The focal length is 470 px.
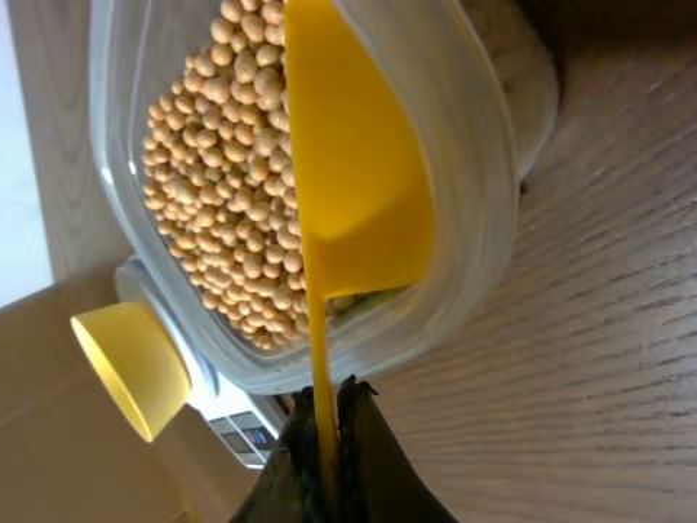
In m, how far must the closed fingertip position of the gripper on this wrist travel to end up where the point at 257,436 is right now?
0.308

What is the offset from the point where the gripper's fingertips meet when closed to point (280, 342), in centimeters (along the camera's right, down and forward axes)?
(-1.9, -0.5, 7.4)

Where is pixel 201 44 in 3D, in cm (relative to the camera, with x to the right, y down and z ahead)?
(-4.5, -6.5, 13.9)

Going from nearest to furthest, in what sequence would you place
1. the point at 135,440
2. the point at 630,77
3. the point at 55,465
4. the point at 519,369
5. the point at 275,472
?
the point at 275,472 < the point at 630,77 < the point at 519,369 < the point at 55,465 < the point at 135,440

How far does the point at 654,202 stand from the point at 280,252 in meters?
0.102

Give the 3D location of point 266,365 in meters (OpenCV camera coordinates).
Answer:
(-0.029, 0.037, 0.165)

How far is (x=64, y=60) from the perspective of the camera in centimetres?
36.5

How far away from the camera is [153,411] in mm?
340

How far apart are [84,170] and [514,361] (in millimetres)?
450

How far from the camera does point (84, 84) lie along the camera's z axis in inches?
13.95

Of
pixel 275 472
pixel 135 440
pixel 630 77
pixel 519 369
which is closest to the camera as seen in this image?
pixel 275 472

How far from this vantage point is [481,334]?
0.598ft

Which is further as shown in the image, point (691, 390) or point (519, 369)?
point (519, 369)

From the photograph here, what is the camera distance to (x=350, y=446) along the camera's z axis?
70 mm

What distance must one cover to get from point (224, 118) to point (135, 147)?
0.160 feet

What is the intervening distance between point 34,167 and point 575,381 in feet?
2.365

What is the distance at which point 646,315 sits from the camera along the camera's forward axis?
5.33 inches

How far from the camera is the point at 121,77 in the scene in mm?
143

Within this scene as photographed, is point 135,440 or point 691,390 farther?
point 135,440

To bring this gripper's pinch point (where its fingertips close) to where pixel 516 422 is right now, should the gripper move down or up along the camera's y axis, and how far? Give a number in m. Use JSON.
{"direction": "down", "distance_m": 0.029}

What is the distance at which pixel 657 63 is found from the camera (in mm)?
108

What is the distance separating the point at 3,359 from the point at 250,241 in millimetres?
1110

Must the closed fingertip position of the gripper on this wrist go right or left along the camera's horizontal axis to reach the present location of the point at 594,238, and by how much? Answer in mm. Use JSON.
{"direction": "right", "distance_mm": 75}

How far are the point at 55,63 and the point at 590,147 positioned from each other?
42.5 cm

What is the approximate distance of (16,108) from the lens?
1.699 ft

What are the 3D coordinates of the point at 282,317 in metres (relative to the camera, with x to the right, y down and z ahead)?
(-0.022, 0.019, 0.157)
